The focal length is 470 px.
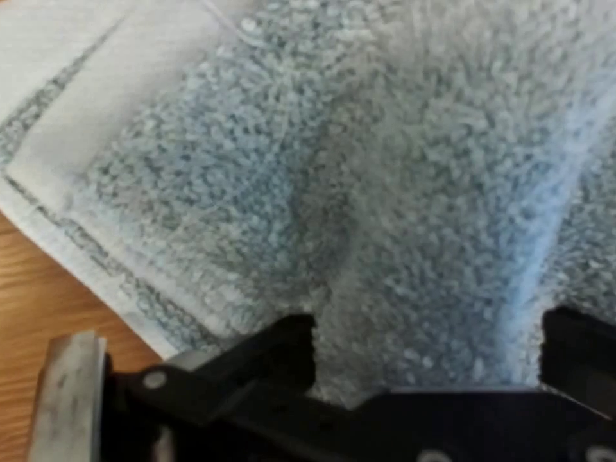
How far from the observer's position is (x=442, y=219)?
0.382ft

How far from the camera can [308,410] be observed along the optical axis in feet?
0.259

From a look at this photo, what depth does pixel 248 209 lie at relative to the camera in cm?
12.7

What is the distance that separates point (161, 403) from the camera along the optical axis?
0.283 ft

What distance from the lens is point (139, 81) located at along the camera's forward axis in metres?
0.119

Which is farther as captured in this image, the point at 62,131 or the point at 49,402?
the point at 62,131

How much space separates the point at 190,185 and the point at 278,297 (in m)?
0.039

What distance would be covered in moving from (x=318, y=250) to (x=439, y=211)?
0.115 feet

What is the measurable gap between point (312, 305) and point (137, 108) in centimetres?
6.9

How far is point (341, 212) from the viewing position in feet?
0.413

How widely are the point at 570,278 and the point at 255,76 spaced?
3.91 inches

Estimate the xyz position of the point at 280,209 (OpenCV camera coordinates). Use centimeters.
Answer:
(-0.7, -0.6, 12.8)

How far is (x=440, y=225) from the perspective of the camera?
0.383 ft

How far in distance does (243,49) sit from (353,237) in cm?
5.5

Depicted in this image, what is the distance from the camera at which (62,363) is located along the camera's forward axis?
9.6 centimetres

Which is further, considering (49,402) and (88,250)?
(88,250)

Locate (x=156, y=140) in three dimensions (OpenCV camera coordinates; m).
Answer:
(-0.038, -0.023, 0.121)

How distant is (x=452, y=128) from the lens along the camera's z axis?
111mm

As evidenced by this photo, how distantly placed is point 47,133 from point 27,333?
59mm

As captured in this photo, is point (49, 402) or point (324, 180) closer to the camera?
point (49, 402)

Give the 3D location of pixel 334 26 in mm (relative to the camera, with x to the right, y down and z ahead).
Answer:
(7, -50, 114)
